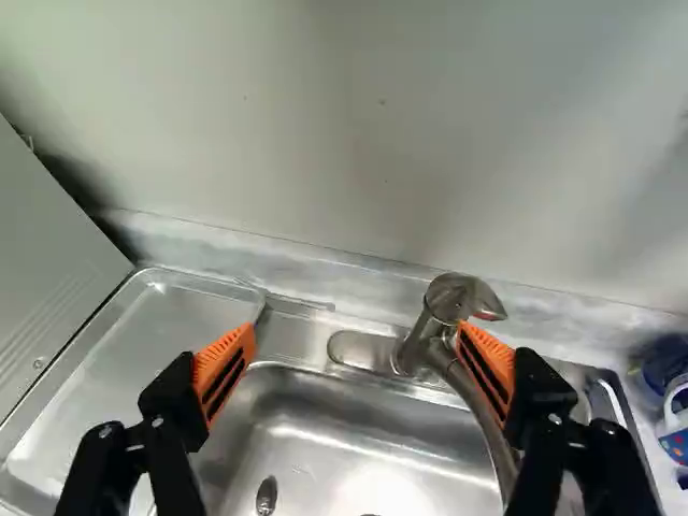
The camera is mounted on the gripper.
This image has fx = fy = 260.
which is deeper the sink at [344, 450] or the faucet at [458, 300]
sink
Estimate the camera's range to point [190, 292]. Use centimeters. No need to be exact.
44
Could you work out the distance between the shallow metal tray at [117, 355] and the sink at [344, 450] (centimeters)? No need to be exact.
41
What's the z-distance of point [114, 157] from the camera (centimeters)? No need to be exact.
34
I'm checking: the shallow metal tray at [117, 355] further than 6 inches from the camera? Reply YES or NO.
YES.
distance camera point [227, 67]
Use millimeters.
233
